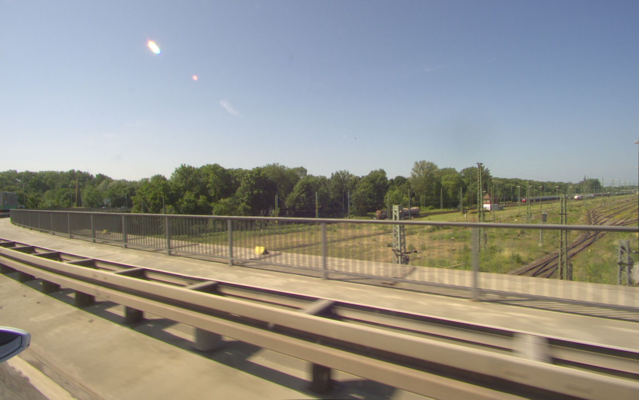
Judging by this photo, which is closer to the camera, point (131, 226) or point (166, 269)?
point (166, 269)

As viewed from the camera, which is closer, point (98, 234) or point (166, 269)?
point (166, 269)

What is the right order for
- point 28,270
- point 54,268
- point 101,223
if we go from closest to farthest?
point 54,268, point 28,270, point 101,223

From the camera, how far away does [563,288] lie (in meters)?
31.4

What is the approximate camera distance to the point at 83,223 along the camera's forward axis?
11.6m

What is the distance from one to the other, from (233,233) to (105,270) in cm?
261

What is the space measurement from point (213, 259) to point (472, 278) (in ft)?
121

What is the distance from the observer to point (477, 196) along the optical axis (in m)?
52.0

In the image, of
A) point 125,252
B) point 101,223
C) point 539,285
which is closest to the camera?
point 125,252

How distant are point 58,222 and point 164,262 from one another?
9.64 m

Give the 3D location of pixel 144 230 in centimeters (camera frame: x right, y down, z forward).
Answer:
(-479, 63, 894)

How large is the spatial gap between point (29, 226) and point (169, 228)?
53.7 ft

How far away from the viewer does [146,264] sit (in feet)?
23.7

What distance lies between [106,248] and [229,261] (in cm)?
464

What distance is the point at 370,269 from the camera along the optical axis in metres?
43.4

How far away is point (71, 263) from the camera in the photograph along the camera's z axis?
14.5 feet

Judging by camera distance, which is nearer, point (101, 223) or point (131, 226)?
point (131, 226)

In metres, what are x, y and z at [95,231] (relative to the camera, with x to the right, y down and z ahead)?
(-7.54, 0.81, 10.96)

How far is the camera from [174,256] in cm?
808

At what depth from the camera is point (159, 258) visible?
25.3ft

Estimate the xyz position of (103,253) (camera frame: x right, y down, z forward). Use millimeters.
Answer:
(-5775, 1212, 8720)

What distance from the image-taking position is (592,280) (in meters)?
33.9

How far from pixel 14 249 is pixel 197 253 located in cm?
314
